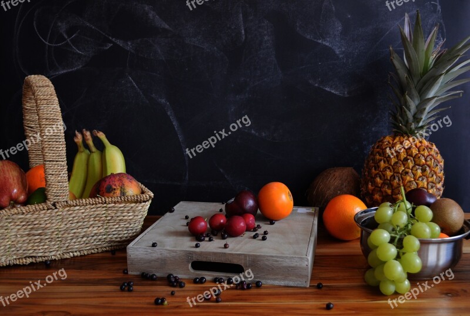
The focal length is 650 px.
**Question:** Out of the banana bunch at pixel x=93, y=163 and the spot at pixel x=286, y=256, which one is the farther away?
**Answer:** the banana bunch at pixel x=93, y=163

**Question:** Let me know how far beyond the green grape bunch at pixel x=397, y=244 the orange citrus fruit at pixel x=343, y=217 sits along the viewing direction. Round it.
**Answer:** 6 in

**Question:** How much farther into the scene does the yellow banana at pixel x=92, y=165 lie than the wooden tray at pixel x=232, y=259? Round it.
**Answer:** 10 in

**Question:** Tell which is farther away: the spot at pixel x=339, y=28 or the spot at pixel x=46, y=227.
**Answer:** the spot at pixel x=339, y=28

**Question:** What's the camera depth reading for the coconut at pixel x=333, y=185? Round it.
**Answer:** 52 in

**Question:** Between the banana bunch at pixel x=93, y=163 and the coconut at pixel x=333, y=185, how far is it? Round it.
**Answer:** 19 in

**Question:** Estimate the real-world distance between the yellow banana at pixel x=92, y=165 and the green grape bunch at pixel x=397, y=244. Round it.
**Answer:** 24 in

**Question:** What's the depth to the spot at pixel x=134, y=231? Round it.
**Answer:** 46 in

